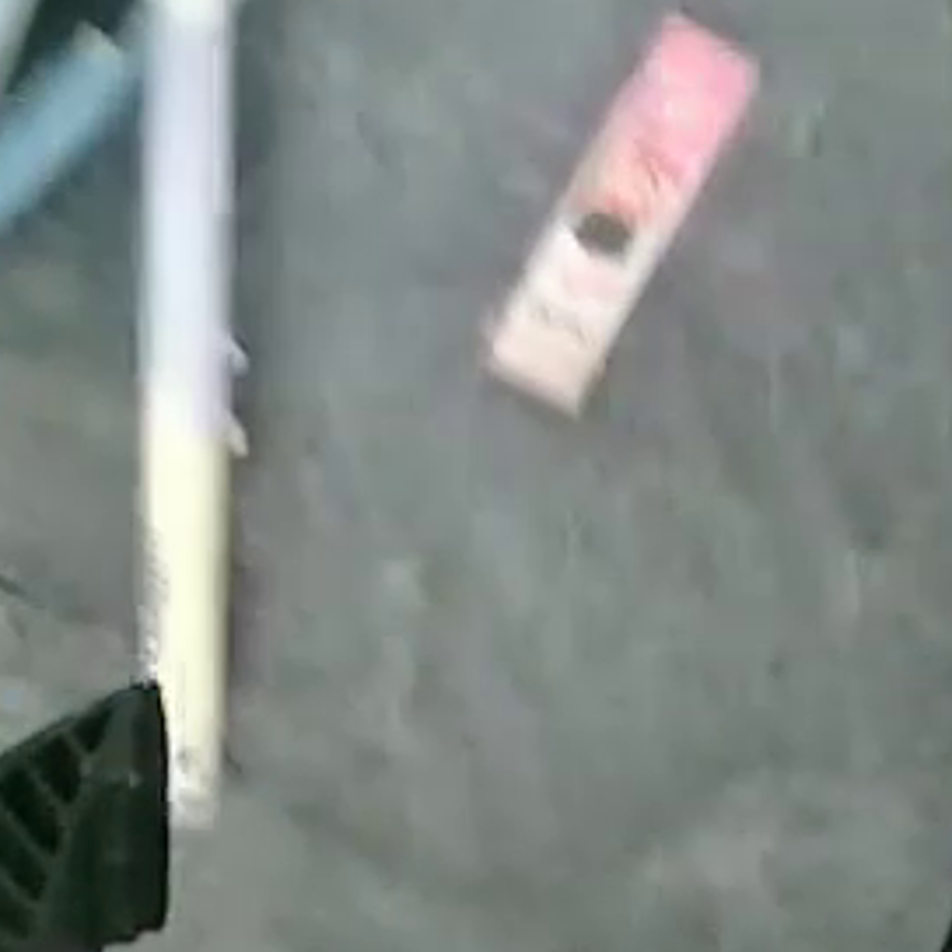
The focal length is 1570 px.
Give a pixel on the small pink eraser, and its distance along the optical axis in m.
(624, 218), 0.244 m
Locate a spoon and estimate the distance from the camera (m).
I don't see the spoon anywhere in the frame.
